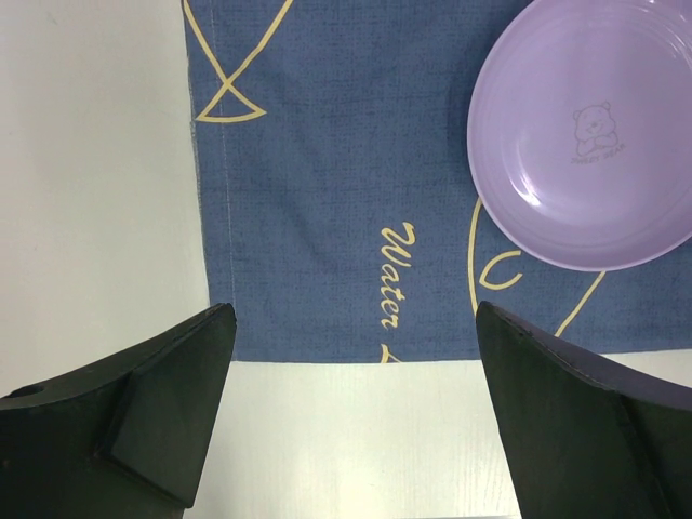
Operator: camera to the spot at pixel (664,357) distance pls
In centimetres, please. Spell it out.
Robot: Thirty-five centimetres.
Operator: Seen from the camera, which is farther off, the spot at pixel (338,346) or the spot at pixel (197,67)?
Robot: The spot at pixel (338,346).
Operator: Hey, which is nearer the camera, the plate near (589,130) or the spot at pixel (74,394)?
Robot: The spot at pixel (74,394).
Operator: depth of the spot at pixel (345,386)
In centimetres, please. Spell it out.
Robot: Thirty-six centimetres.
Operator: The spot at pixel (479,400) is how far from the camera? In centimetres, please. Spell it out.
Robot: Thirty-six centimetres.
